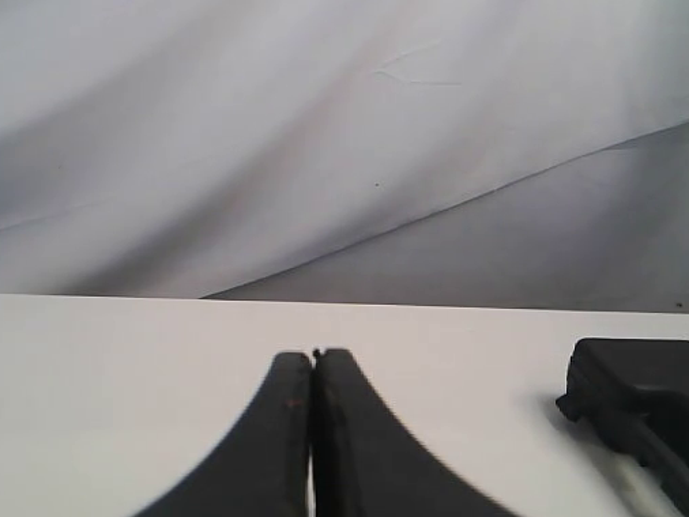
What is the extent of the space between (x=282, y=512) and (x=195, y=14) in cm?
81.0

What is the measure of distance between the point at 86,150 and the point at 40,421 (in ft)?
1.450

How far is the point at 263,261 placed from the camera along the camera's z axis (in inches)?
37.45

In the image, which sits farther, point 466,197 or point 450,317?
point 466,197

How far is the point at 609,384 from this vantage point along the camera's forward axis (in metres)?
0.506

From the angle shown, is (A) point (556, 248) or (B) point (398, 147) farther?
(A) point (556, 248)

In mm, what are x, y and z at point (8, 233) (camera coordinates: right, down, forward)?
(-440, -33, 862)

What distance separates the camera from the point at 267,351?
2.001ft

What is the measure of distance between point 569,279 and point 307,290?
0.403 m

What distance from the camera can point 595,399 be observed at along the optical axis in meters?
0.515

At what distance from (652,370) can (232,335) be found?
0.354 meters

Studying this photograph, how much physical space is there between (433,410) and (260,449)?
477 mm

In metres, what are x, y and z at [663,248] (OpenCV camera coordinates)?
(0.475, -0.016, 1.038)

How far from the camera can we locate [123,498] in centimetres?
42.1

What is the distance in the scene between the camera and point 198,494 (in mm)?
70

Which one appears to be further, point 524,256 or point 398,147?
point 524,256

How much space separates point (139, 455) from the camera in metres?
0.461

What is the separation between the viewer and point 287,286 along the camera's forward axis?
0.982 meters

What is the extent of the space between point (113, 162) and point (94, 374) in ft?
1.241

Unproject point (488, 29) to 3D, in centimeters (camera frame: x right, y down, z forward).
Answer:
(18.2, -29.2, 86.5)

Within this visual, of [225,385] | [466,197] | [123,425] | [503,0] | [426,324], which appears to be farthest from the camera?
[466,197]

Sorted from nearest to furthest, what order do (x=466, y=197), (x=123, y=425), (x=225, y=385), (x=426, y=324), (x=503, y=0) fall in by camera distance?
(x=123, y=425)
(x=225, y=385)
(x=426, y=324)
(x=503, y=0)
(x=466, y=197)

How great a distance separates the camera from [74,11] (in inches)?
30.16
